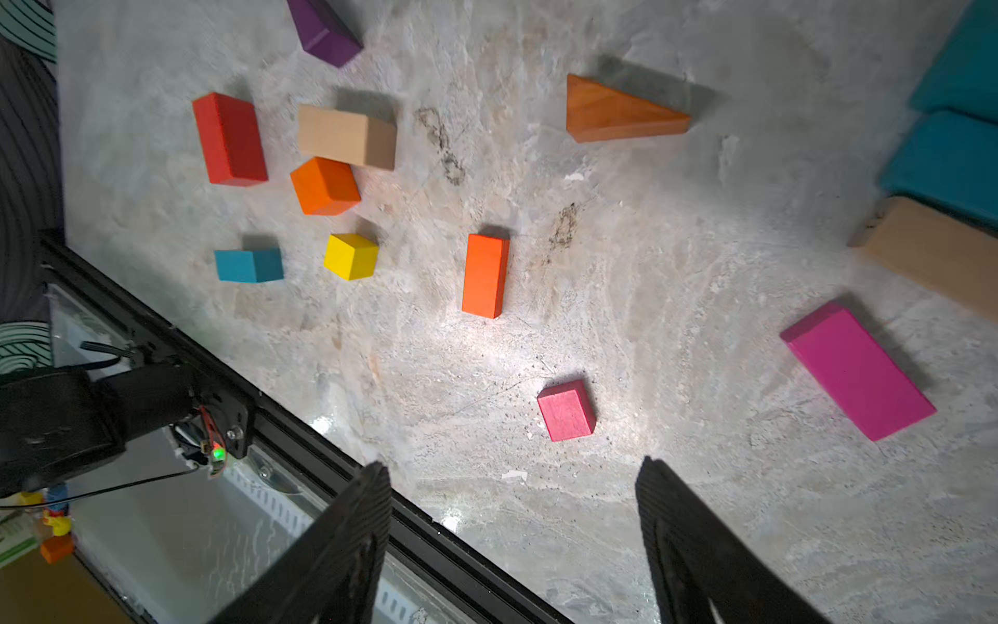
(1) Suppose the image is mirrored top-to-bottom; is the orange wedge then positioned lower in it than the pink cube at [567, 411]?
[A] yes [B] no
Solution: [A]
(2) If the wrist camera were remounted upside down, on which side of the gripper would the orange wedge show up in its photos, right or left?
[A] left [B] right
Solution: [A]
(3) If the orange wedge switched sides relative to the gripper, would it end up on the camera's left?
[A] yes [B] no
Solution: [A]
